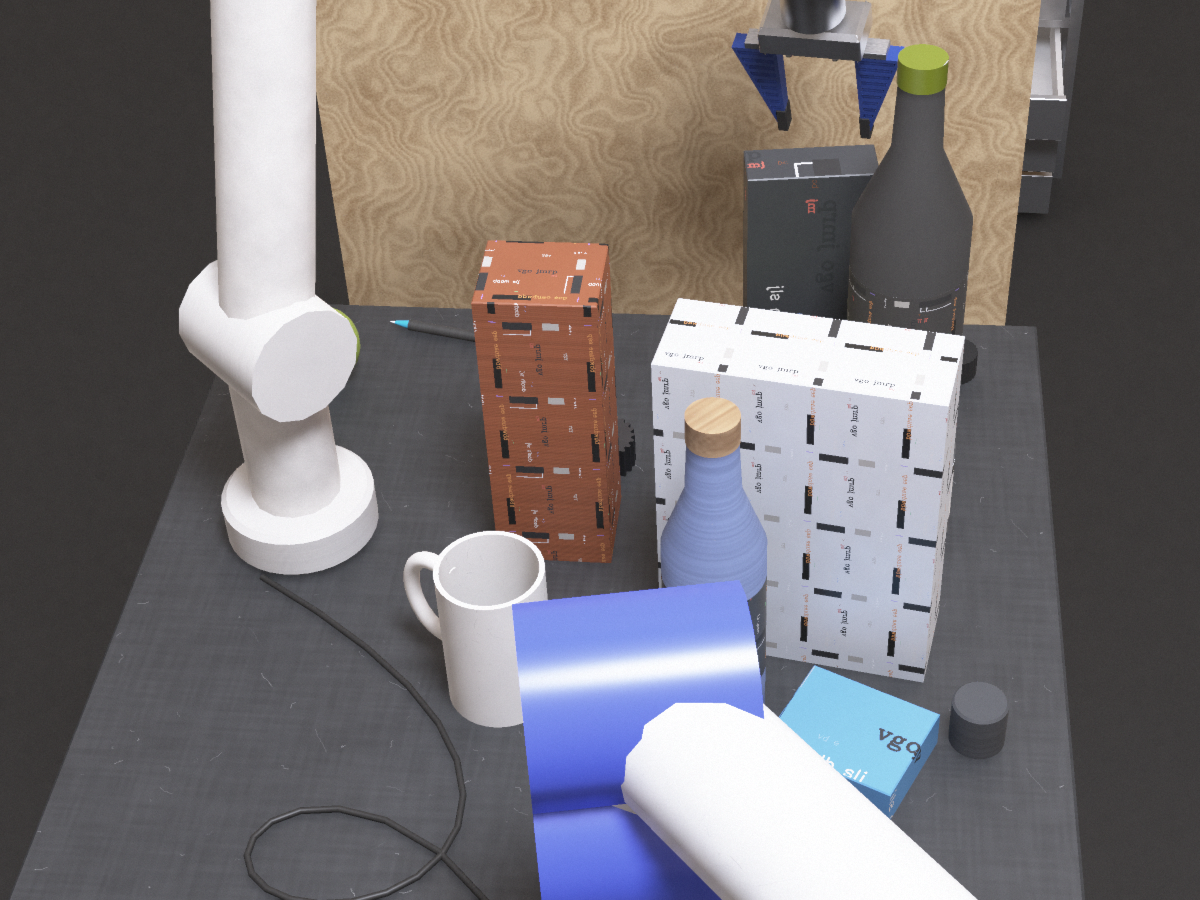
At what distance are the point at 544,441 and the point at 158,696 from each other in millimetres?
286

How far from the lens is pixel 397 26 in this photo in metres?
1.74

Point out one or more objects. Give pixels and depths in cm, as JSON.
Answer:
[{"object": "mug", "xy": [479, 629], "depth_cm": 116.5}, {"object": "box", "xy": [826, 470], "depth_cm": 114.1}]

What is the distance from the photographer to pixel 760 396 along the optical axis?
1.12m

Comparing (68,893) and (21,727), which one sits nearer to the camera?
(68,893)

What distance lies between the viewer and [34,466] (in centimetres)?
274.4

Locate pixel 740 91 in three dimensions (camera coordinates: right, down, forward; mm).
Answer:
(121, -308, 1742)

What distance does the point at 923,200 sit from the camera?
124.0 centimetres

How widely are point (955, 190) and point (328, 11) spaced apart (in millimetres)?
694

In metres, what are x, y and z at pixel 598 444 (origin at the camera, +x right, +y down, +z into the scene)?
(-0.001, -0.003, 1.254)

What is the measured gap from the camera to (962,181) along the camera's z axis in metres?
1.78

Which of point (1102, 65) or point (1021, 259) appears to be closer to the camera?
point (1021, 259)

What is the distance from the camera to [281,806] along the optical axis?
1.18 meters

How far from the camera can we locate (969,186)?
70.08 inches

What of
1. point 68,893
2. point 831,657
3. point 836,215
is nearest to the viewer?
point 68,893

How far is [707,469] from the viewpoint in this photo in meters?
1.08

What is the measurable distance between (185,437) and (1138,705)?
130.5 cm

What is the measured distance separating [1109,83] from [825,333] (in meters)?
2.39
